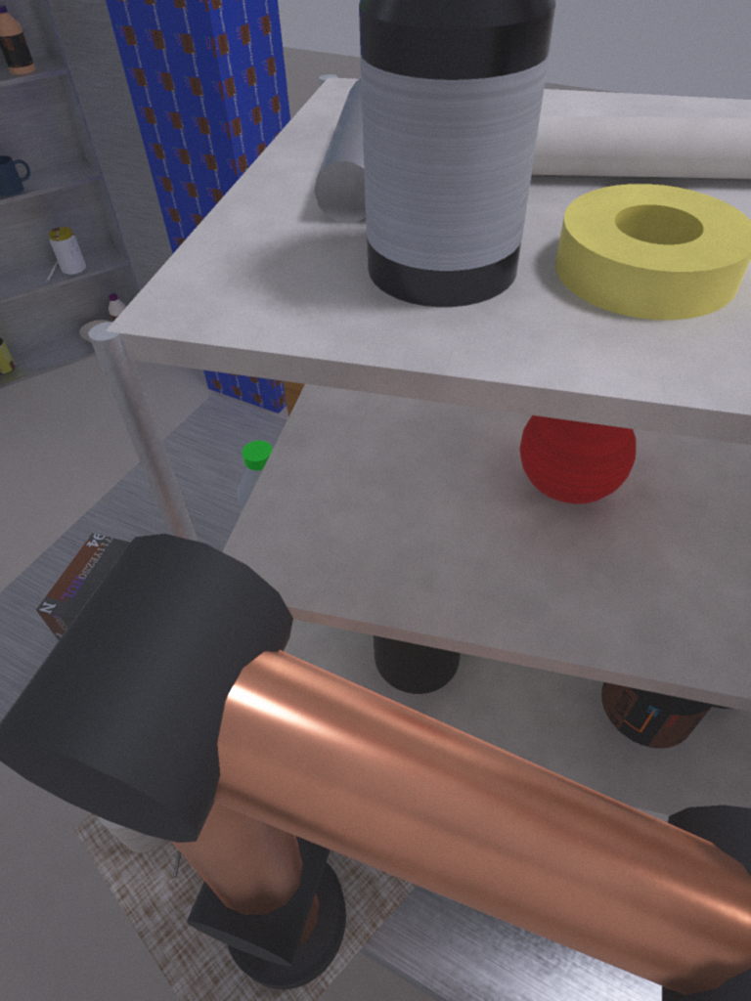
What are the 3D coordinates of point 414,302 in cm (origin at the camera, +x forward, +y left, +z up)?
(25.3, -1.5, 7.5)

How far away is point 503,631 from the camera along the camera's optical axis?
1.145ft

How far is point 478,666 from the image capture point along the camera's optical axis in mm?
520

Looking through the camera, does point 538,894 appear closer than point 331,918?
Yes

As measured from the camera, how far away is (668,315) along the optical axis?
0.790 feet

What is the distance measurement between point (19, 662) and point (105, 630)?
0.615 meters

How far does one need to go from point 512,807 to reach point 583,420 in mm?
138

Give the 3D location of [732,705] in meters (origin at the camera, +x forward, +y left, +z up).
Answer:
(0.329, -0.175, -0.101)

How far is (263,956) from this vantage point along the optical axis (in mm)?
444

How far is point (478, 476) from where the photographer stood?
424mm

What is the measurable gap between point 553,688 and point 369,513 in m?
0.217

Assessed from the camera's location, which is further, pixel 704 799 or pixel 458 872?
pixel 704 799

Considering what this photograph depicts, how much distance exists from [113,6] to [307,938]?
179.3cm

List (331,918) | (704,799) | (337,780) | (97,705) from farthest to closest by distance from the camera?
(331,918), (704,799), (337,780), (97,705)

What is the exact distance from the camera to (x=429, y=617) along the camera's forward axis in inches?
14.01

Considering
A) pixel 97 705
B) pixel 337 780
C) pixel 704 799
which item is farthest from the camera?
pixel 704 799

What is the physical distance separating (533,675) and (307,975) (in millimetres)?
287

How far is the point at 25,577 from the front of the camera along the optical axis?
0.811m

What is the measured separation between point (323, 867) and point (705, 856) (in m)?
0.283

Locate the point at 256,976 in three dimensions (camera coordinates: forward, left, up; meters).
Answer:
(0.512, 0.091, -0.363)

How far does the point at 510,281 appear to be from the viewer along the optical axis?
0.259 metres

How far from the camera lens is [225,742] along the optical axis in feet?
0.718
